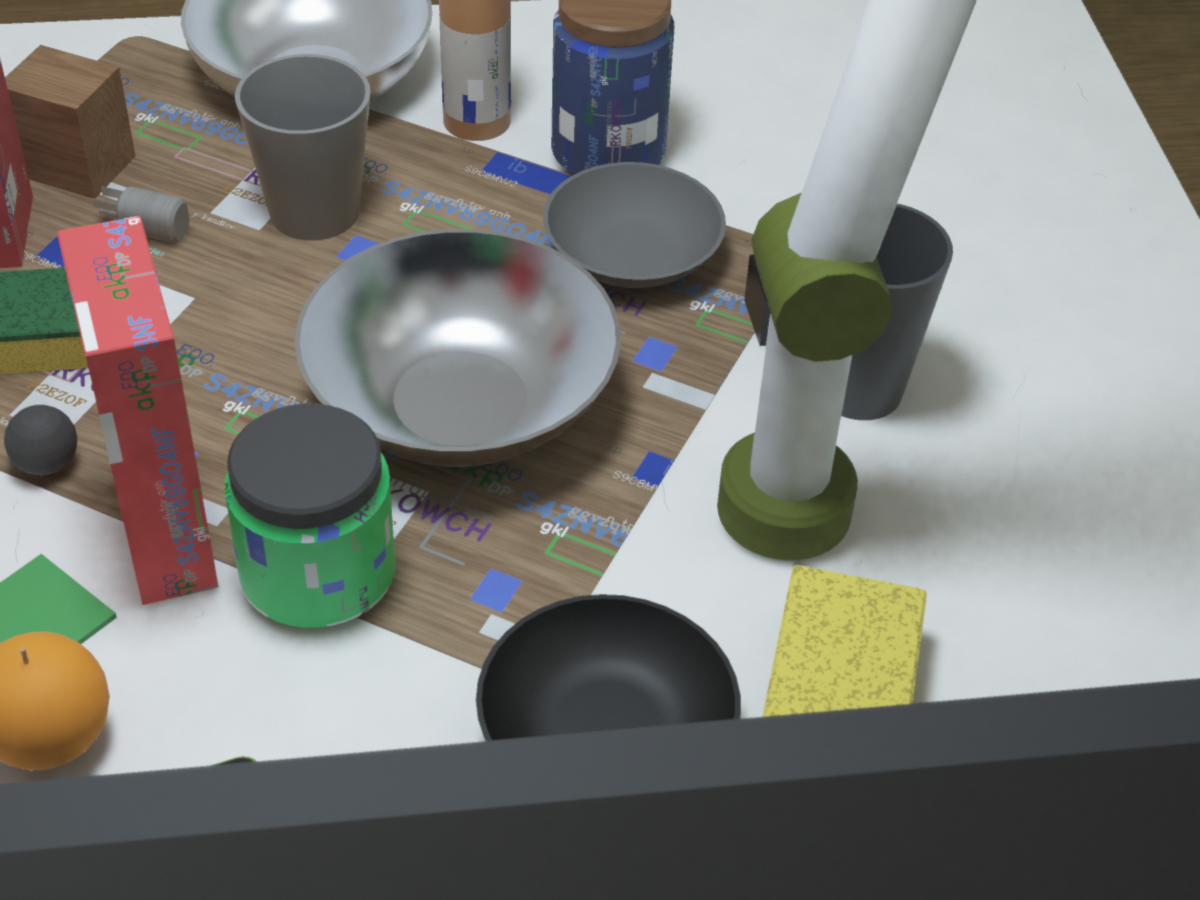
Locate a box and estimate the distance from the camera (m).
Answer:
[140,406], 0.906 m

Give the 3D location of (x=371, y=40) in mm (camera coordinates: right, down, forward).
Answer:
(-165, -296, 1359)

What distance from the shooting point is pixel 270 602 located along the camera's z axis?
985 mm

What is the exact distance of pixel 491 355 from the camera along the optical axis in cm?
114.3

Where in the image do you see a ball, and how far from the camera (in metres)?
(40, 439), 1.042 metres

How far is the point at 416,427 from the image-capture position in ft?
3.607

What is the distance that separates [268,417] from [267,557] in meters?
0.074

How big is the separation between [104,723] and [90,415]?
23.8cm

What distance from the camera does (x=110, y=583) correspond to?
40.09 inches

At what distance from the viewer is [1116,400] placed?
114.1 cm

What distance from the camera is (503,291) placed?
115.0 centimetres

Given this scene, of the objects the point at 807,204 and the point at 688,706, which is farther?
the point at 688,706

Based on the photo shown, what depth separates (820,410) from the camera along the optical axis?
38.54 inches

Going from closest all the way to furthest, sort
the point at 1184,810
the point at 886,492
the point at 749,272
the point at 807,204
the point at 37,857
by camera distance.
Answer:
the point at 37,857, the point at 1184,810, the point at 807,204, the point at 886,492, the point at 749,272

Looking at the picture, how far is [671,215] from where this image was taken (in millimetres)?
1233

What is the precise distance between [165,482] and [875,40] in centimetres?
41.0

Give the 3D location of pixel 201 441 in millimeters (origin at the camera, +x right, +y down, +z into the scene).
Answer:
(-231, -5, 1092)

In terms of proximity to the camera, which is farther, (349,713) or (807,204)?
(349,713)

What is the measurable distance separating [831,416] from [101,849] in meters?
0.593
